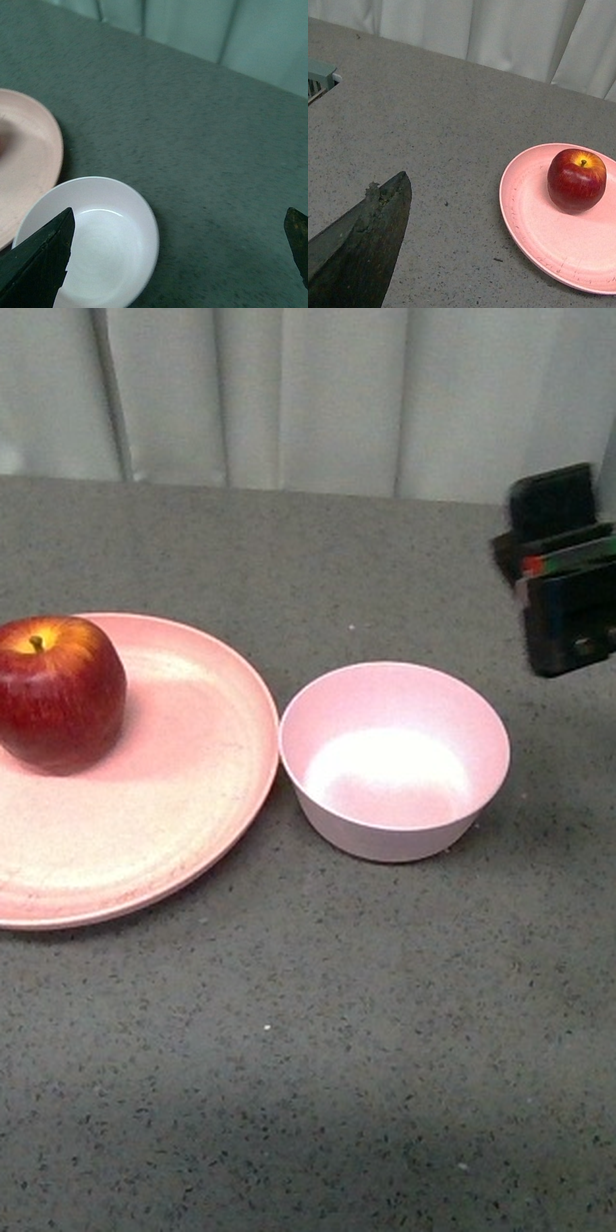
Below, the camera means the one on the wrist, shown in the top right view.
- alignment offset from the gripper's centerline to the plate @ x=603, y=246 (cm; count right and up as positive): 11, -26
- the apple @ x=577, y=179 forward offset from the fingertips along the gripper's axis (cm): 21
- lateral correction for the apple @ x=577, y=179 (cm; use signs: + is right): 7
